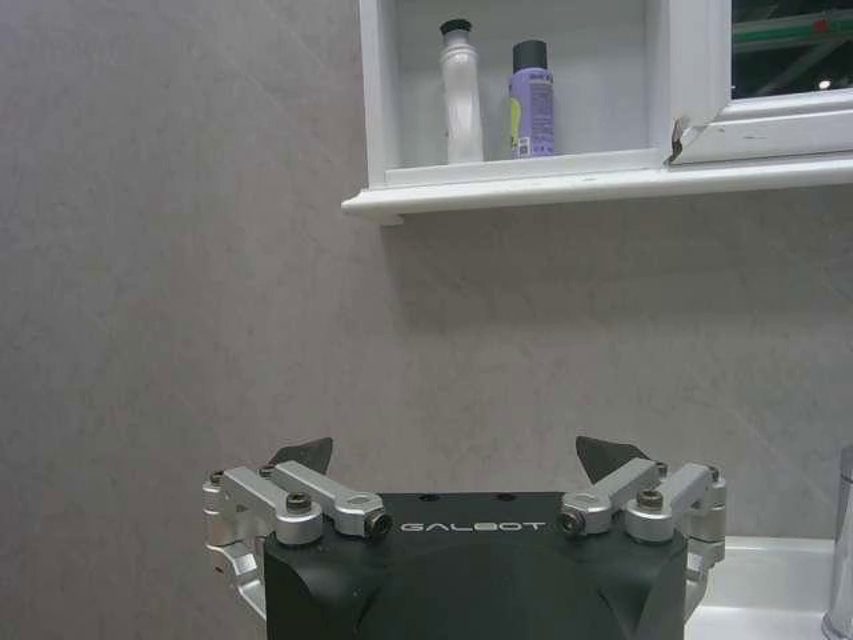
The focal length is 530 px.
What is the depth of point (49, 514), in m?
0.700
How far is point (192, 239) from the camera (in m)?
0.631
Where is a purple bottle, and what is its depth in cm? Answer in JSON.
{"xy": [531, 98], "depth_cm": 49.2}
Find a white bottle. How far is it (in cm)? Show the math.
Position in the image: (459, 92)
Endpoints: (443, 93), (477, 91)
Apparent size = sqrt((477 - 443)**2 + (93 - 91)**2) = 34 px
Real size ~ 3.2 cm
Distance from the camera = focal length * real size / apparent size = 530 * 3.2 / 34 = 49.9 cm
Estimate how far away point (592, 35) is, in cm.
53.9
